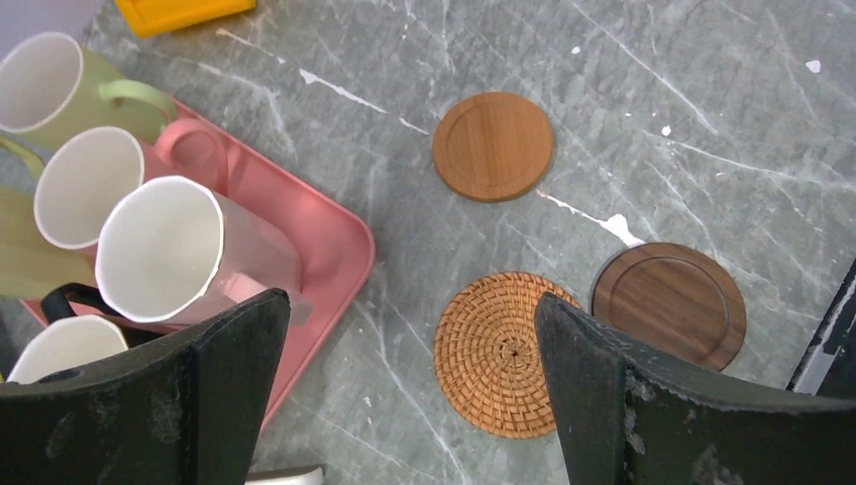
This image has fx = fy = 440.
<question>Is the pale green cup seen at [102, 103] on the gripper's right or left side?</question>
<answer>Left</answer>
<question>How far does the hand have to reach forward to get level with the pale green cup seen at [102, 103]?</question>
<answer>19.5 cm</answer>
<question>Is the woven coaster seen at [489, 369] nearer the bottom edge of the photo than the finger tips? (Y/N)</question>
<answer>Y</answer>
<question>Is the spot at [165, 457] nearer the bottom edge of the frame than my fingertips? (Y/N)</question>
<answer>Y</answer>
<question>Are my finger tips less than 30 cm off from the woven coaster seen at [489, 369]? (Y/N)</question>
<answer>Y</answer>
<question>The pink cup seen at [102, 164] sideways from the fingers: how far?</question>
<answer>21.7 cm to the left</answer>
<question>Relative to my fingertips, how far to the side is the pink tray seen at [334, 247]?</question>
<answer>6.6 cm to the left</answer>
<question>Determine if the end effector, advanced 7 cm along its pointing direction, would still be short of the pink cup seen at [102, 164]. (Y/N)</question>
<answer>Y</answer>
